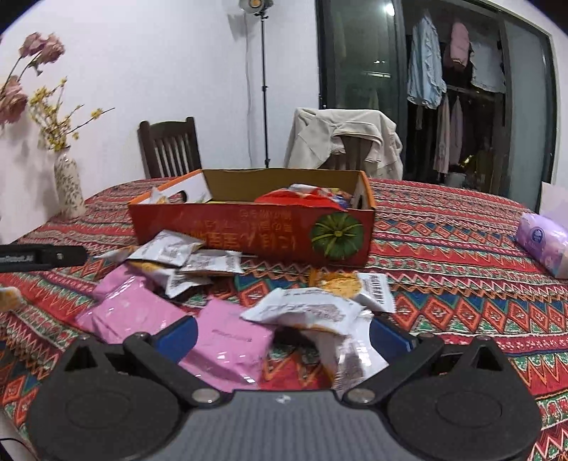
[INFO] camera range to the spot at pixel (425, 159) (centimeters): 286.4
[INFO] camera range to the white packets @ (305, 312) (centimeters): 18.6
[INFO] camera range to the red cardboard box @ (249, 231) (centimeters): 30.3
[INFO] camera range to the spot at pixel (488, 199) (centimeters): 57.3
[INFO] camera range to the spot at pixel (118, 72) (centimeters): 66.2
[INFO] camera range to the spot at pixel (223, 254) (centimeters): 30.3
